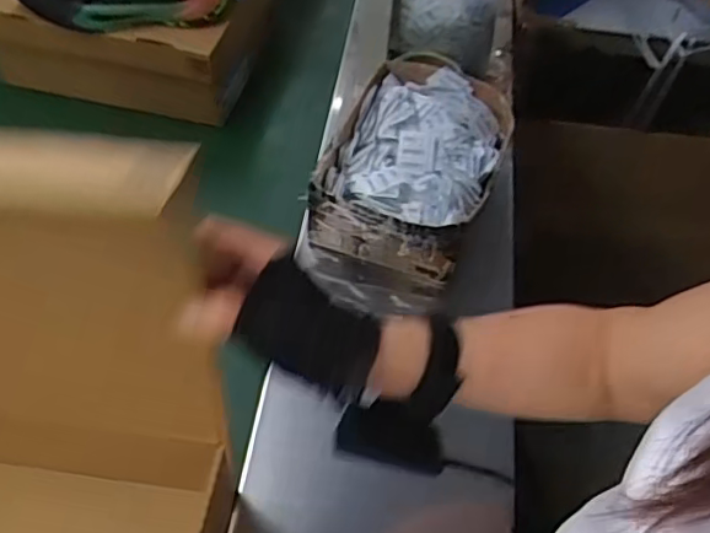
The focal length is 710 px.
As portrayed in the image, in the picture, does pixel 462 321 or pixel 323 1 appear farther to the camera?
pixel 323 1

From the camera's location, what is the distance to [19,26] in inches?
33.48

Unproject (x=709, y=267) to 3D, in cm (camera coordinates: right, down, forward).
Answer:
(81.6, 0.1, 162.5)

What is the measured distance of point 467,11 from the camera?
32.87 inches

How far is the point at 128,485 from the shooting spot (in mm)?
628

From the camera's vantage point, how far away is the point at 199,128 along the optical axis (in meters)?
0.959

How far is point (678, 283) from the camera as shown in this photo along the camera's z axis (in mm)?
1657

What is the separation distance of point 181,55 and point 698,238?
48.50 inches

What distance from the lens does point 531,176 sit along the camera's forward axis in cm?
132.3

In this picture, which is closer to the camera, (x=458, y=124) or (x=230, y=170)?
(x=458, y=124)

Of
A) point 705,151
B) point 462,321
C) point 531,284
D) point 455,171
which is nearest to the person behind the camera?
point 462,321

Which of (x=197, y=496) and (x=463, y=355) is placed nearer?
(x=463, y=355)

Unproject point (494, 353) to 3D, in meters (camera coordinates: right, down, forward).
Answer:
(0.092, 0.057, 0.465)

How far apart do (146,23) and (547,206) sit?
870 mm

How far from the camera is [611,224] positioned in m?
1.492

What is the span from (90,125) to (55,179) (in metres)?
1.067

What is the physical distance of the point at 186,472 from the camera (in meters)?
0.612

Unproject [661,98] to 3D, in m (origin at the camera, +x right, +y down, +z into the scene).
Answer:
(0.481, -0.263, 1.106)

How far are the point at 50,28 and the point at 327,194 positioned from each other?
0.416 metres

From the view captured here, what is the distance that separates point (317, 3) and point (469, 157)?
0.472m

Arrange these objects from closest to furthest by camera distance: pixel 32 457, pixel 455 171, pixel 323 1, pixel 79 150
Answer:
pixel 79 150, pixel 32 457, pixel 455 171, pixel 323 1

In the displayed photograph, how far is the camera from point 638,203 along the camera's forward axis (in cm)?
144.7

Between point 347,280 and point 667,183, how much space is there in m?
0.898
